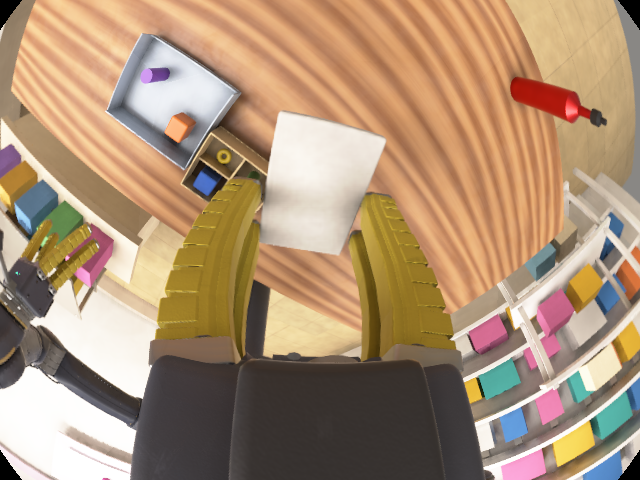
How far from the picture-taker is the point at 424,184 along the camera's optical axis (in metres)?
0.438

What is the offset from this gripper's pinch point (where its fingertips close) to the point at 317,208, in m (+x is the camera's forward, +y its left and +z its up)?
(-0.005, -0.006, 0.005)

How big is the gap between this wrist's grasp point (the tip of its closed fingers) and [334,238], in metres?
0.025

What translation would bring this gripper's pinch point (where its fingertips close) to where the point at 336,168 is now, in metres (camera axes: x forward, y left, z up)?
(-0.021, -0.017, 0.026)

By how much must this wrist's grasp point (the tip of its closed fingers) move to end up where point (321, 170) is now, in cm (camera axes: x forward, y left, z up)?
(-2.1, -0.8, 2.5)

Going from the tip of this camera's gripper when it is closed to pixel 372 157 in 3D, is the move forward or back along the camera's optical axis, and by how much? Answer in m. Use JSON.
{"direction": "back", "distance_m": 0.025}

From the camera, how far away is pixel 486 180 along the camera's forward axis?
0.428 m

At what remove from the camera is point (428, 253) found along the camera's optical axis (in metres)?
0.567

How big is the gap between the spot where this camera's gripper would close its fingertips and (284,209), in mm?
16

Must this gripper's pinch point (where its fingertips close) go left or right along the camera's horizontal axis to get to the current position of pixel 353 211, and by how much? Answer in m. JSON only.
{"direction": "right", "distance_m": 0.028}

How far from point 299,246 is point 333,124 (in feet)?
0.280

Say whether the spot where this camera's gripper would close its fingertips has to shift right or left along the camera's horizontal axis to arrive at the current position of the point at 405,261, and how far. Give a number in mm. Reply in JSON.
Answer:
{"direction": "right", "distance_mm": 43}

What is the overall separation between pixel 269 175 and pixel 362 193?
0.056m

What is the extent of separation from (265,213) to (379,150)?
0.078 m

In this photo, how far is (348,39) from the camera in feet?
0.869

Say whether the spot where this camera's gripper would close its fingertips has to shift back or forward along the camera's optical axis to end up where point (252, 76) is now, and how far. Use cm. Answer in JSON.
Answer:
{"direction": "forward", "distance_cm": 15.2}

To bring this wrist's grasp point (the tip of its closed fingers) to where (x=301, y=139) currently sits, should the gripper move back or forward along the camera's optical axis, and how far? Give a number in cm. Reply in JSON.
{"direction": "back", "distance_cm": 3.3}

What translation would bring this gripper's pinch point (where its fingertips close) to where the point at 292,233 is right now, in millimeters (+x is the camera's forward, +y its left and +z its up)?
(7, 11, -10)

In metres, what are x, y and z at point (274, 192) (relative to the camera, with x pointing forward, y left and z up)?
(0.132, 0.027, 0.028)

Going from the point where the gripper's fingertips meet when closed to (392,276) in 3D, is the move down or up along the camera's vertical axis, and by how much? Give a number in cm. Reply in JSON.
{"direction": "down", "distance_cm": 2.8}
